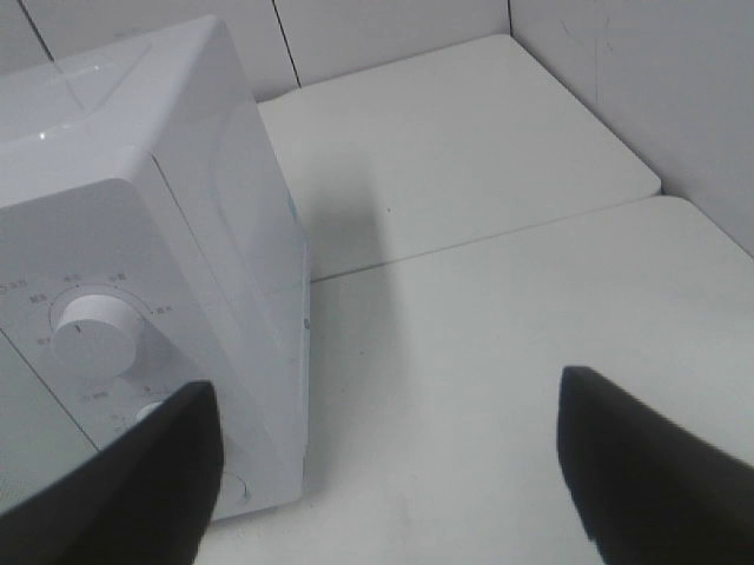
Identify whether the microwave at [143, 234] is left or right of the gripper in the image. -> Left
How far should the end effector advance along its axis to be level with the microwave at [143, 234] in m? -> 0.130 m
